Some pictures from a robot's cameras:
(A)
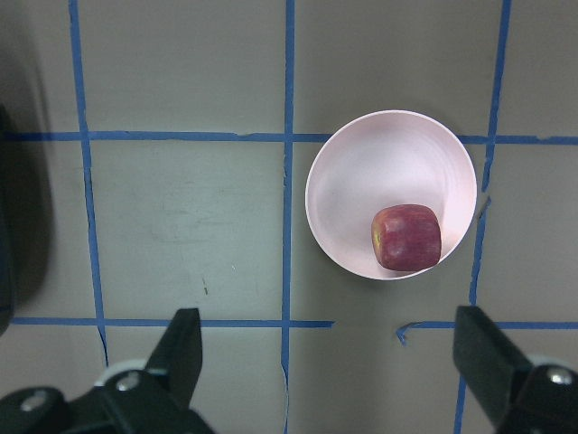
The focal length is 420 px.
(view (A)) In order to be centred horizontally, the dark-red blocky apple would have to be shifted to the left.
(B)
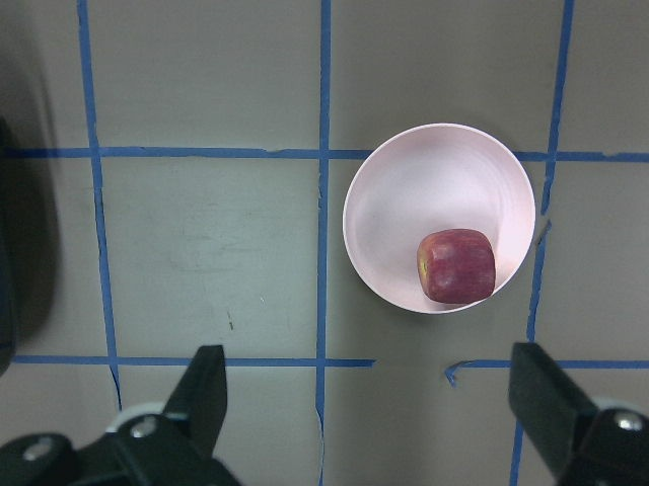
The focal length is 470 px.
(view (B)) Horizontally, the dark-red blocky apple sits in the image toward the right.
